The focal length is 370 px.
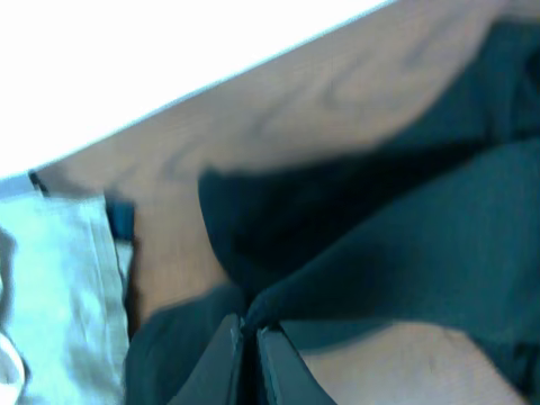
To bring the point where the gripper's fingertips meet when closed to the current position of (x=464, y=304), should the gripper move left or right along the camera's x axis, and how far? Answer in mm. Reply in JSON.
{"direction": "right", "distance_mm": 171}

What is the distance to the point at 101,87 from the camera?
1.372 ft

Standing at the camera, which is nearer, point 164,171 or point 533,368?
point 533,368

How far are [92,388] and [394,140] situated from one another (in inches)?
14.33

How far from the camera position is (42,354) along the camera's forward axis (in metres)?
0.285

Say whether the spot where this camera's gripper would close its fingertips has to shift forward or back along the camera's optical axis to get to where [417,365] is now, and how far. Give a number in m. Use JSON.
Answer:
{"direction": "forward", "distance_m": 0.213}

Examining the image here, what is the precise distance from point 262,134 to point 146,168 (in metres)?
0.148

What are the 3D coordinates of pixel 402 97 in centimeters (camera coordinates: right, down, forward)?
(14.7, -11.8, 41.5)

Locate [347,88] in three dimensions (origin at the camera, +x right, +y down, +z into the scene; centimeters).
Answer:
(9.0, -13.4, 43.3)

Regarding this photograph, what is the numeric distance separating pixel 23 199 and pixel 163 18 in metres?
0.238

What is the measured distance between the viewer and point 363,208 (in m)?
0.368

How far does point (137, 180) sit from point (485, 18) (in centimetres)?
45.4

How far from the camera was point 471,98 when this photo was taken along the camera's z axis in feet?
1.303

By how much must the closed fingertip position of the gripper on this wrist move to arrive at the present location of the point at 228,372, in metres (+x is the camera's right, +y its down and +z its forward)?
(-0.002, -0.003, -0.030)

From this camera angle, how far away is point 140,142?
0.461m

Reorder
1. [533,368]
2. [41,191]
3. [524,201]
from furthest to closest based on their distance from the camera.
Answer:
[41,191] > [524,201] > [533,368]

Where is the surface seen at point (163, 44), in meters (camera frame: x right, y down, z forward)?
(-0.120, -0.178, 0.404)

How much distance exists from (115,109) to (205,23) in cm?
15.8

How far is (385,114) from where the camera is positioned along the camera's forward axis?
410mm

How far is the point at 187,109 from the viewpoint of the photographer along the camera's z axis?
468 millimetres

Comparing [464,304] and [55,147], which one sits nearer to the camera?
[464,304]

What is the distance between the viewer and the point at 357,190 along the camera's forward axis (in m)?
0.380

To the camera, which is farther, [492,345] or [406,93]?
[406,93]

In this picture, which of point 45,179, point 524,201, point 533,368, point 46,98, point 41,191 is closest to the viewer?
point 533,368

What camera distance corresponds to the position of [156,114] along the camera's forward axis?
0.475 m

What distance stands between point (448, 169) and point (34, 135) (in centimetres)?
47.7

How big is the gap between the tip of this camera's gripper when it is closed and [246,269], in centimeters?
27.3
